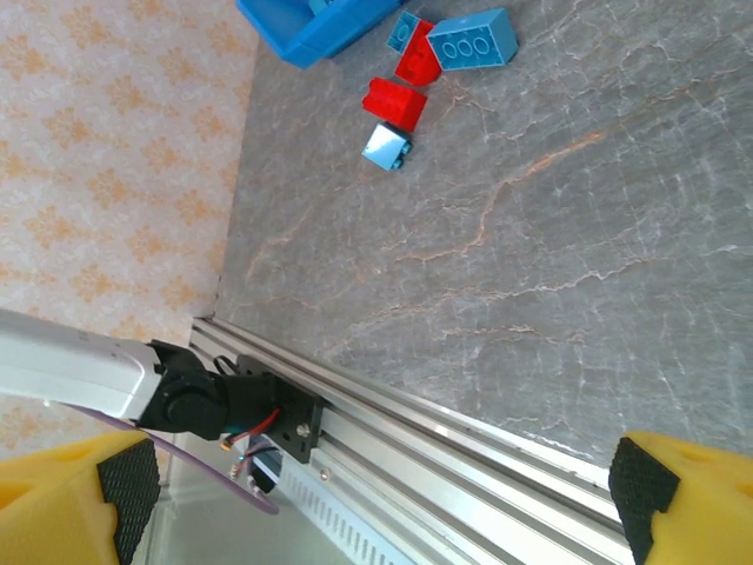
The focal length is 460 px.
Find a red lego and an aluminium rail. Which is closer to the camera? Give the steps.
Red lego: pixel (398, 105), depth ≈ 39.8 cm
Aluminium rail: pixel (459, 491), depth ≈ 32.4 cm
Depths: 32.4 < 39.8
Closer: aluminium rail
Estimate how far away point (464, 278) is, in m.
0.34
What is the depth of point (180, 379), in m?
0.43
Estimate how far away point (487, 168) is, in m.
0.34
